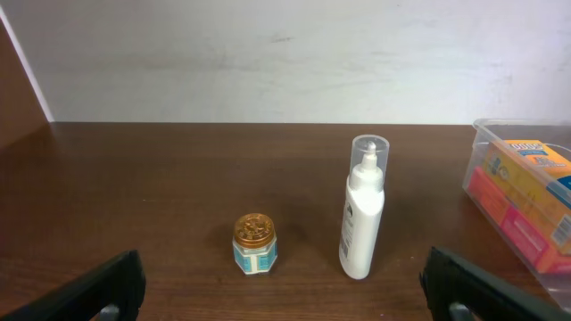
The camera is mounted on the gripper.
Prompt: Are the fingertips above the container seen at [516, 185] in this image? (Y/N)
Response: N

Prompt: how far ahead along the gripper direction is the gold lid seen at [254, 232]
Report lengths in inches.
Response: 5.7

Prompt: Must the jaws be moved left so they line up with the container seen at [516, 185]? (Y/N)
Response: N

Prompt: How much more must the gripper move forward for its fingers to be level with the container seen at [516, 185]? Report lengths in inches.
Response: 7.9

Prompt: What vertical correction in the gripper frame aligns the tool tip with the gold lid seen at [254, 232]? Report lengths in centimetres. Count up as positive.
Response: -10.9

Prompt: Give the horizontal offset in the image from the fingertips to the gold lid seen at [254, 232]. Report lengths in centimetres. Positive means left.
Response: +3.0

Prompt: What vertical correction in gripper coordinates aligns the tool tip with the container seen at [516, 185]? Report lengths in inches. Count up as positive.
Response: -3.6

